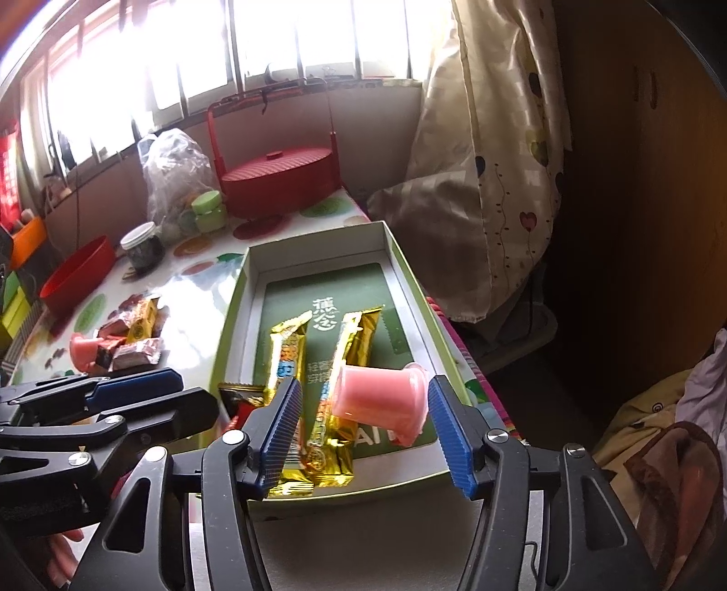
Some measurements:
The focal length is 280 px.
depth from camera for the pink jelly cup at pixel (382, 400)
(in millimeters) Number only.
126

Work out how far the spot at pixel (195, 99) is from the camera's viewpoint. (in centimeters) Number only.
42

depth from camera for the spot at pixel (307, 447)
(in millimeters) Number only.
138

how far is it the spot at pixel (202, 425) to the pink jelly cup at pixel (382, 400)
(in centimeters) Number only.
8

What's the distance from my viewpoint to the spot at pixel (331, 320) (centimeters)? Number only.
23

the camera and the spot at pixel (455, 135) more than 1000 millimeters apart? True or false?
False

